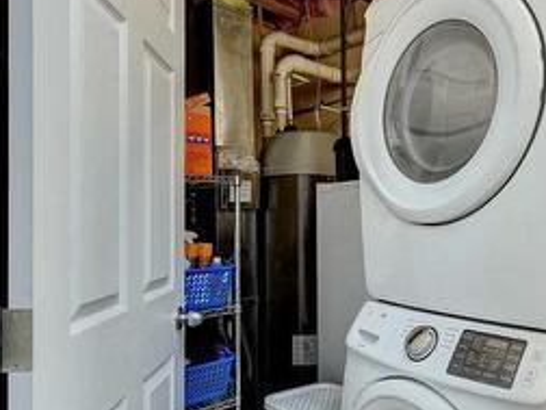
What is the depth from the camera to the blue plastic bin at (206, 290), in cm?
178.6
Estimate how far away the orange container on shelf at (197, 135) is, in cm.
186.5
